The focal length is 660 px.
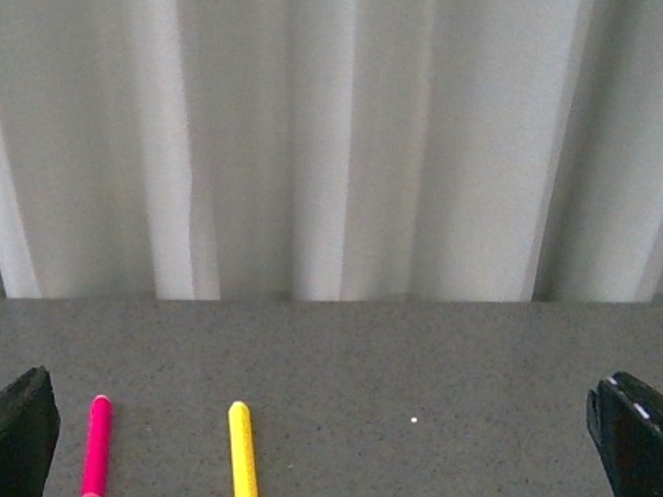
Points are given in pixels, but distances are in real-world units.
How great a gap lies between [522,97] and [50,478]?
1.559 feet

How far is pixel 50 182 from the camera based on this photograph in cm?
58.2

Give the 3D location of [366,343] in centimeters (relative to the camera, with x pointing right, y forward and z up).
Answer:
(3.0, 59.4, -8.5)

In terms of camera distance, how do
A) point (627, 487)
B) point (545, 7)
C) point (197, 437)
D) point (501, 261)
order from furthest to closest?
point (501, 261) > point (545, 7) > point (197, 437) > point (627, 487)

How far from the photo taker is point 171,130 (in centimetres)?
55.2

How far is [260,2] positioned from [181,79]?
0.09 metres

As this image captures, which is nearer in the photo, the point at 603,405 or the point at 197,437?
the point at 603,405

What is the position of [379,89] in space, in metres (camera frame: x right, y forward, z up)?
(0.040, 0.559, 0.135)

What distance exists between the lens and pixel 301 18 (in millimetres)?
538

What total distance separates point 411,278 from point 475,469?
0.843 ft

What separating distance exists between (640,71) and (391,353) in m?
0.32

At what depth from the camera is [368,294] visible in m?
0.68

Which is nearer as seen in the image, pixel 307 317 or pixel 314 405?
pixel 314 405

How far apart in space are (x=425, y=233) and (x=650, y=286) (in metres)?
0.22

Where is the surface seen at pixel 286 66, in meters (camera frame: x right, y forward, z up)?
(-0.040, 0.565, 0.158)

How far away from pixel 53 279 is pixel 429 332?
0.37 meters

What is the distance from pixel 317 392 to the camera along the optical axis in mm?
530

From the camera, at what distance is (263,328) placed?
0.61m

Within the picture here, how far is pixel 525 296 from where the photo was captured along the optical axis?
2.204 ft

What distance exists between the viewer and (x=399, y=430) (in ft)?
1.64

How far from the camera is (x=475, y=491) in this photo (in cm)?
45.2

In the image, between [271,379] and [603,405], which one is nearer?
[603,405]

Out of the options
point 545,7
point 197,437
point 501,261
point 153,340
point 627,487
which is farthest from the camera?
point 501,261
